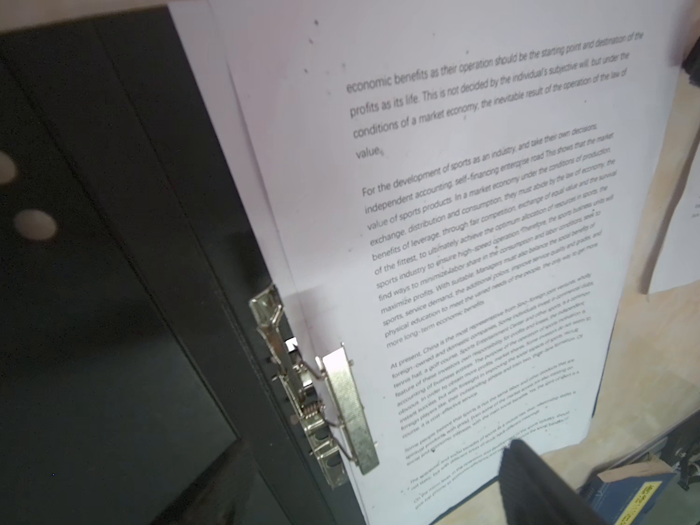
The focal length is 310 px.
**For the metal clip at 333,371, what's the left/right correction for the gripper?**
Should be 15 millimetres to the left.

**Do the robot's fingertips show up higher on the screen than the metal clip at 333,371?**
No.

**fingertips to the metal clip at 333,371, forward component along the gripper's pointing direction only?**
Roughly 31 millimetres.

